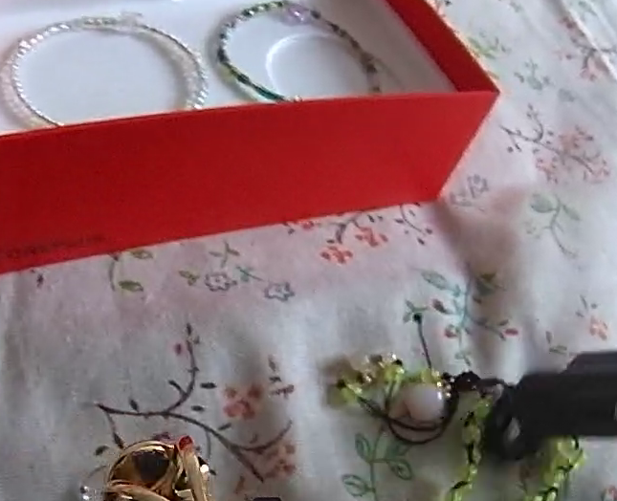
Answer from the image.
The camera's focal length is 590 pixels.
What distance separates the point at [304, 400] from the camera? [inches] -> Its depth is about 7.9 in.
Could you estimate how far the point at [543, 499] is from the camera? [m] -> 0.203 m or so.
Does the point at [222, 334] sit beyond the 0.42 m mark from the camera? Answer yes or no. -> no
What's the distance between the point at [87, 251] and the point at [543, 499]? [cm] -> My estimate is 16.3 cm.
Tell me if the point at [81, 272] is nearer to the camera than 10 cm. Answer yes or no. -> no
